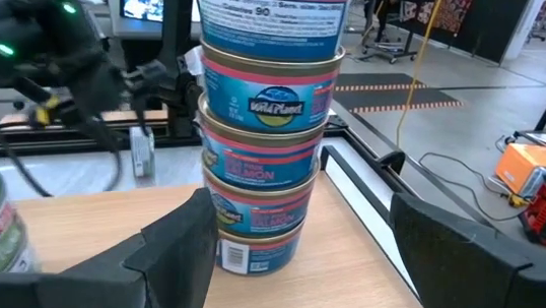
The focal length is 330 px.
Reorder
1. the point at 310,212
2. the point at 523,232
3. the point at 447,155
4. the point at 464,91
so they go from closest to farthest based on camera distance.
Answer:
the point at 310,212
the point at 523,232
the point at 447,155
the point at 464,91

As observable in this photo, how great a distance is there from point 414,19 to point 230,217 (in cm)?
542.4

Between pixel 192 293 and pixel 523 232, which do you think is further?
pixel 523 232

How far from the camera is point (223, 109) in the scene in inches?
7.16

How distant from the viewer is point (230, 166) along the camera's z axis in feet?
0.648

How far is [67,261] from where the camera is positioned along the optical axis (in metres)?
0.245

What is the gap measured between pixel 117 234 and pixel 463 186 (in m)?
2.350

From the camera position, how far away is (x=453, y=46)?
17.992 feet

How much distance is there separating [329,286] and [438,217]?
18.7cm

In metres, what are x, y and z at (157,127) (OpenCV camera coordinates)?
(-0.236, -0.055, 0.672)

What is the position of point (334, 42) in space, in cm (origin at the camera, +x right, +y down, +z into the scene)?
(3.2, -5.8, 16.8)

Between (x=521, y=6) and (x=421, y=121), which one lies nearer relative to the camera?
(x=421, y=121)

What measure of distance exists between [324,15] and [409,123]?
9.881 ft

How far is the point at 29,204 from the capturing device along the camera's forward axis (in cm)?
28.9

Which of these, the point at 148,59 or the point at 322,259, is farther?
the point at 148,59

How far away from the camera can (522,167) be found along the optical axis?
6.860 feet

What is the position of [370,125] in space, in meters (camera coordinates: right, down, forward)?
(0.842, -0.245, 2.784)

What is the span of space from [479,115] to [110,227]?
3.715 meters

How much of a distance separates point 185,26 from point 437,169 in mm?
2242

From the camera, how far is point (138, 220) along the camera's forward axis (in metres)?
0.287

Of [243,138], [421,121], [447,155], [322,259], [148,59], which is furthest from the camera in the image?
[421,121]

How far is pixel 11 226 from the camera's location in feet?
0.534

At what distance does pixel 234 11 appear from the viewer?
0.497 ft
